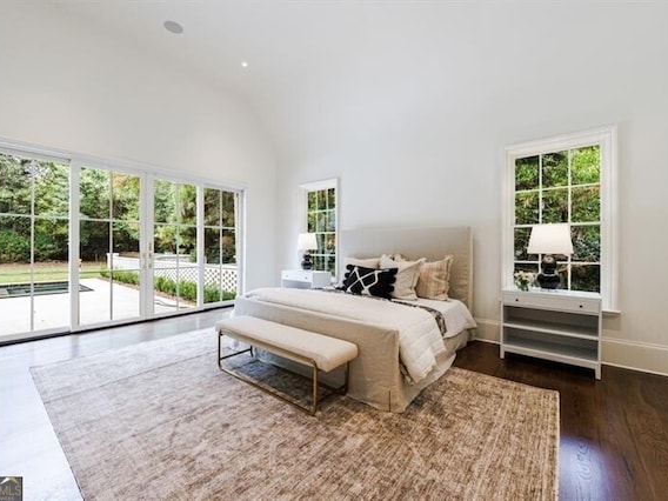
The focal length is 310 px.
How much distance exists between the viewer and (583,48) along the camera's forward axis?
9.46 ft

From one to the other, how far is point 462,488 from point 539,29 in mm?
3644

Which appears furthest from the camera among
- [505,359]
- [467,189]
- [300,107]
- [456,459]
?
[300,107]

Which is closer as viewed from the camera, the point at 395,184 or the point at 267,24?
the point at 267,24

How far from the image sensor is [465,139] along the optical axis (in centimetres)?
377

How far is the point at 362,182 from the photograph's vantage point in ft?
15.4

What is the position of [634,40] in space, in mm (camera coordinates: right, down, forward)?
(2531, -1772, 2711)

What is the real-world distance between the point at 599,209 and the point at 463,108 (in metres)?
1.75

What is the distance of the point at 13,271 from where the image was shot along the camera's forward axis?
3.27 metres

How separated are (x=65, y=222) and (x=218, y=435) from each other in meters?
3.39

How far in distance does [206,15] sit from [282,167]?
2610mm

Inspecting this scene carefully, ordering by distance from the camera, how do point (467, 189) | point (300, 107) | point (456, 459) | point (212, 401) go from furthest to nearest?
point (300, 107) → point (467, 189) → point (212, 401) → point (456, 459)

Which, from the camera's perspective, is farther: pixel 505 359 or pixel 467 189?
pixel 467 189

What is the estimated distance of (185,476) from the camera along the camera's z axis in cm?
146

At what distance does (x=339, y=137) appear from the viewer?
4.87 meters

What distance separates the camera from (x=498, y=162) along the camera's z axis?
11.7ft

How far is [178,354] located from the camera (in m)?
3.01

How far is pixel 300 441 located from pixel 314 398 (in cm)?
29

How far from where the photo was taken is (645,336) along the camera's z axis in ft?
9.31

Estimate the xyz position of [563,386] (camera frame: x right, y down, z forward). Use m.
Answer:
(1.82, 1.07, 2.53)

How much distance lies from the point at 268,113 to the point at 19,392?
15.2ft

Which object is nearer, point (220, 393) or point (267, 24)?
point (220, 393)

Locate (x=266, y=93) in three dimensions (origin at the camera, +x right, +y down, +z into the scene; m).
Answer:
(-1.05, -2.42, 4.79)
